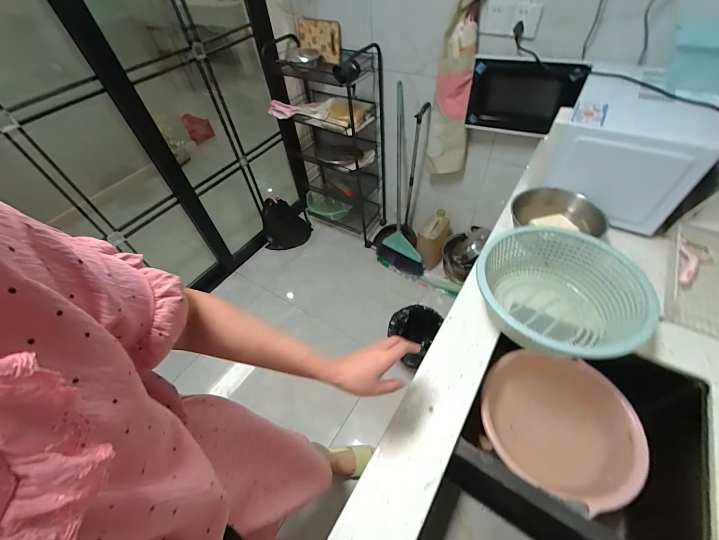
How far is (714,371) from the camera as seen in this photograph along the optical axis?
61.1 centimetres

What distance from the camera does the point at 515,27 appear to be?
1.012m

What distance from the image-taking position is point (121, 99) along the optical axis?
1.171 m

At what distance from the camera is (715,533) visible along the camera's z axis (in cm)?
46.6

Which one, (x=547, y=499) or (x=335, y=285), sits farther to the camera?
(x=335, y=285)

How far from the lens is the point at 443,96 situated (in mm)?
1256

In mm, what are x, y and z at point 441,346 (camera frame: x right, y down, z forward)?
(180, 168, 682)

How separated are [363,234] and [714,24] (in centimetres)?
155.9

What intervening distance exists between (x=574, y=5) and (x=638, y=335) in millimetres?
983

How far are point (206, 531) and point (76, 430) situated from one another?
0.179 meters

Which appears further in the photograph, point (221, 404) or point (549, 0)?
point (549, 0)

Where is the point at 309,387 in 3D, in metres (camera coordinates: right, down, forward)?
(-0.217, 0.509, 1.336)

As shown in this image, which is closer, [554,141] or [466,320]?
[466,320]

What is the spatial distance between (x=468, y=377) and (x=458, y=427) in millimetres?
100

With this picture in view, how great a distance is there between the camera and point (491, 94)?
45.21 inches

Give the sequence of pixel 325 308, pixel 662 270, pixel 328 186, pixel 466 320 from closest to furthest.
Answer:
pixel 466 320, pixel 662 270, pixel 325 308, pixel 328 186

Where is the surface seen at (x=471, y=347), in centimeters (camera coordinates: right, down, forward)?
(24.1, 16.7, 66.9)

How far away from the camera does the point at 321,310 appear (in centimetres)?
168.7

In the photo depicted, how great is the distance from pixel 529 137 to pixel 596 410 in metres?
1.004

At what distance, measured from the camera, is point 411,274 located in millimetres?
1785

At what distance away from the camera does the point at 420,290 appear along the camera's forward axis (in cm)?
169.2

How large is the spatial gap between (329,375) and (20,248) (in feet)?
1.087

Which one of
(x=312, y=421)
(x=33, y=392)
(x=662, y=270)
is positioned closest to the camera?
(x=33, y=392)
